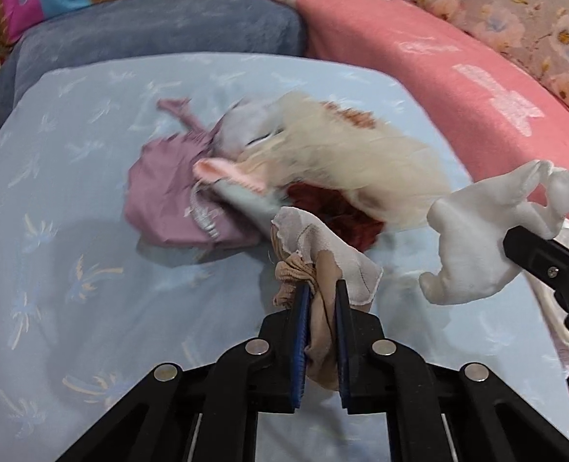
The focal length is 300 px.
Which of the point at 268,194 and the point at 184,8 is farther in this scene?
the point at 184,8

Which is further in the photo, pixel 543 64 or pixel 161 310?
pixel 543 64

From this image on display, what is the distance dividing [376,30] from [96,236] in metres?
0.628

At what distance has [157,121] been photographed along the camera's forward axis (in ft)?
0.997

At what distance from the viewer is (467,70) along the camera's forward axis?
490 mm

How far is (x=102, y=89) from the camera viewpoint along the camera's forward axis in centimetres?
33.0

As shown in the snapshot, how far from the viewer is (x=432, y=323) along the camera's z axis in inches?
8.77

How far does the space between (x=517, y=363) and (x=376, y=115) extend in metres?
0.356

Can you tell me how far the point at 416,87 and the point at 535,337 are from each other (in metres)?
0.473

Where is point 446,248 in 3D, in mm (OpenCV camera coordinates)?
(89, 10, 149)

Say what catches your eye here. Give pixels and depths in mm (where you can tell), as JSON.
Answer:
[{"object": "tan stocking", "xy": [313, 280], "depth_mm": 124}, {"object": "light blue sheet", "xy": [49, 285]}, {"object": "beige cloth", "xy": [332, 251], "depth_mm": 141}]

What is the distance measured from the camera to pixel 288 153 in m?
0.227

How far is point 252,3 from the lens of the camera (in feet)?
2.066

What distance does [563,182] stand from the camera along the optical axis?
0.322 feet

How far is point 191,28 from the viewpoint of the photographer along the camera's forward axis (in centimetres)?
50.9

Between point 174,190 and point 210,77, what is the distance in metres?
0.243

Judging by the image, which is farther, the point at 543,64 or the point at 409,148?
the point at 543,64

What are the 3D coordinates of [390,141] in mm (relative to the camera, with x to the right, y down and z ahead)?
(93, -80, 247)
